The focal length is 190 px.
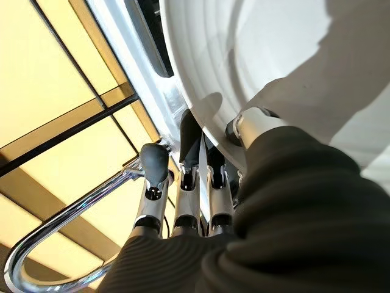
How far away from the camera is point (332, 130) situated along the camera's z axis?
0.416ft

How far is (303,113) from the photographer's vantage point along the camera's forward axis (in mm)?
133

